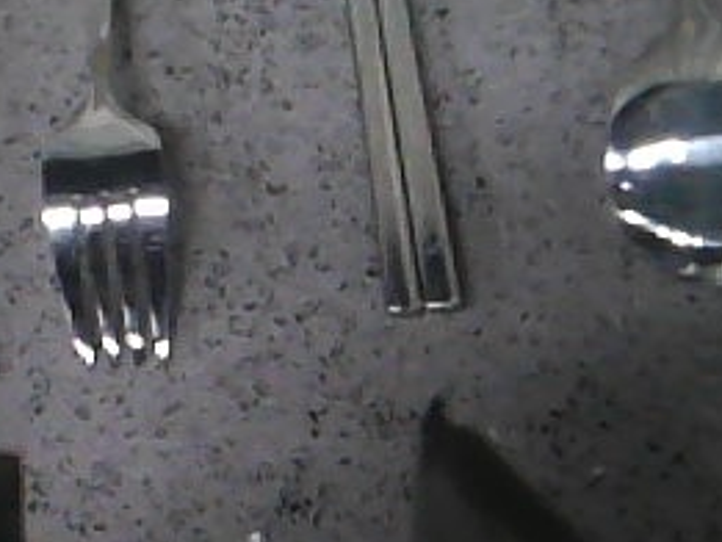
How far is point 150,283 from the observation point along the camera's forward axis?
258 mm

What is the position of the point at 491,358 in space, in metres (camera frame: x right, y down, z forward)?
(0.024, 0.016, 0.261)

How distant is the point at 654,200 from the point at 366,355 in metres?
0.06

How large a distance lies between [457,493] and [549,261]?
0.17 metres

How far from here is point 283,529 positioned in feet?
0.84

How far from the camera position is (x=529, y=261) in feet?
0.87

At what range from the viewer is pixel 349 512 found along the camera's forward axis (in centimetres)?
25.6

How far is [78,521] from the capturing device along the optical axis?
257 millimetres

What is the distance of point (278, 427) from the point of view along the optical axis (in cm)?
26.0

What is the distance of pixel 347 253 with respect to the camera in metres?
0.27

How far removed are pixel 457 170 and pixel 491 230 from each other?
0.01 meters

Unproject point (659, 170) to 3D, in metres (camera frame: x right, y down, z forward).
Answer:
(0.055, -0.019, 0.264)

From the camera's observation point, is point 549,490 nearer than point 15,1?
Yes

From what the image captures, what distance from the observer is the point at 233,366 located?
263mm

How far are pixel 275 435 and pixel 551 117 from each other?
0.269ft

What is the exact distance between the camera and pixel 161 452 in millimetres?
259

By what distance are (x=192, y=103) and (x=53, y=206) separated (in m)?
0.04

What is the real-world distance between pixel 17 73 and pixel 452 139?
91 millimetres

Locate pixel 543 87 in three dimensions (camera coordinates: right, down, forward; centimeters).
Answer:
(3.6, -3.6, 27.3)
